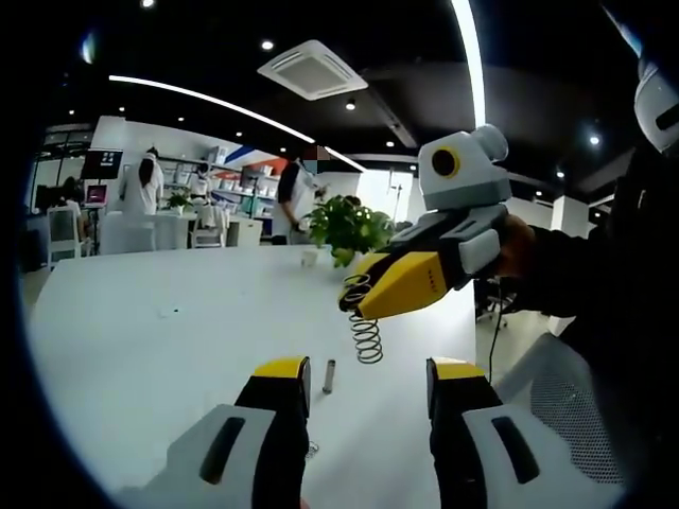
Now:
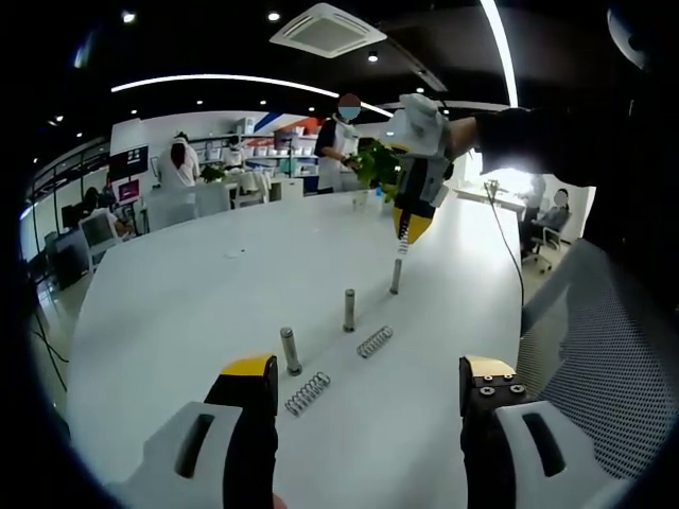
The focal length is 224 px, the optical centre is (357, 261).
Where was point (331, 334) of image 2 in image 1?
hidden
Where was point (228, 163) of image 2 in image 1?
[193, 191]
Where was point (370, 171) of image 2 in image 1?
[324, 231]
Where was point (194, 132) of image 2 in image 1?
[169, 149]
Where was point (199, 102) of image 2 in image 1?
[181, 119]
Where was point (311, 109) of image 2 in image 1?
[282, 150]
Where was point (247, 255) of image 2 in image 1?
[181, 313]
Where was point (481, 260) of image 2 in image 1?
[431, 340]
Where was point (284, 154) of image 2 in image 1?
[249, 192]
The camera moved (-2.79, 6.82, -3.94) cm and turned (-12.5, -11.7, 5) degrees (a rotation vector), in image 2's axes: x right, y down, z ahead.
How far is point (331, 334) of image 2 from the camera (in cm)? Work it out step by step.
Match in image 1: hidden, so can't triangulate
Depth by eye ≈ 27.3 cm
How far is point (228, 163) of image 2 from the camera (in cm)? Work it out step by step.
Match in image 1: (193, 191)
Lens distortion: too large to triangulate
Depth by eye ≈ 268.7 cm
